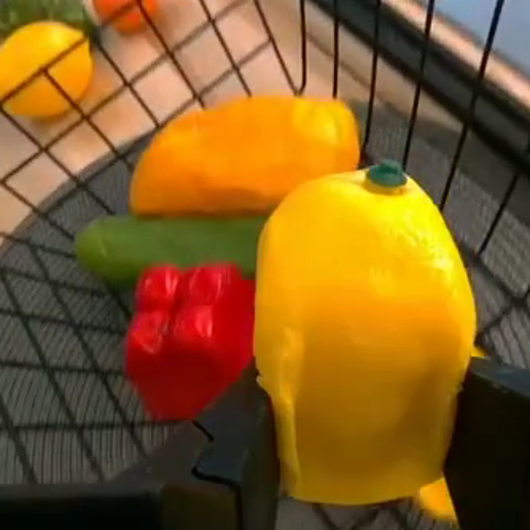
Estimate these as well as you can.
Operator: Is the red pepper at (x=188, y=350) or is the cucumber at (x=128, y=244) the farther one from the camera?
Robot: the cucumber
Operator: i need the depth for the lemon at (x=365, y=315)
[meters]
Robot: 0.081 m
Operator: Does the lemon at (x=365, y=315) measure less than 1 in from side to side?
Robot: no
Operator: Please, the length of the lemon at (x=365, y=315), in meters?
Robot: 0.059 m
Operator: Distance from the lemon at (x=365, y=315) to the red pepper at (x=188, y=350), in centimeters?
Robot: 12.6 cm
